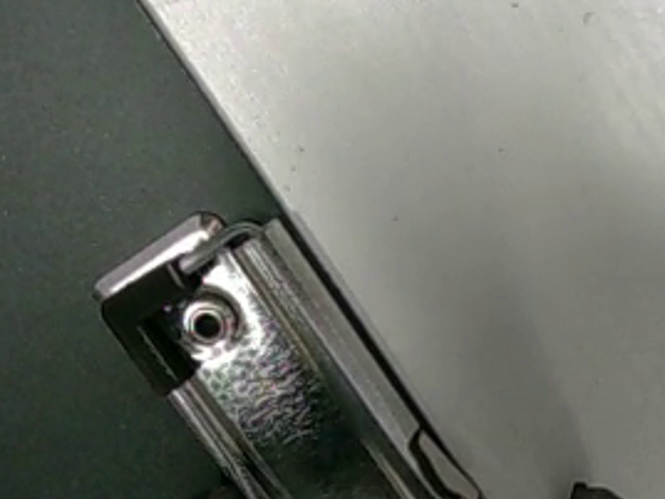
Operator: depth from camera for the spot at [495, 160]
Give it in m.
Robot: 0.136
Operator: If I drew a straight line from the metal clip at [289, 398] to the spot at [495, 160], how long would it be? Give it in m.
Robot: 0.044
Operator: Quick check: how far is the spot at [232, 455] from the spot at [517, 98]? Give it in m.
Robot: 0.065
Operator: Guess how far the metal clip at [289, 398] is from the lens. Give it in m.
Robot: 0.139
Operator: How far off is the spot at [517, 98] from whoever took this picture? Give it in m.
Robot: 0.134
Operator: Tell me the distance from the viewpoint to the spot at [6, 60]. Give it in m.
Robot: 0.141
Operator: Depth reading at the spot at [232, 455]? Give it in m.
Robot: 0.142
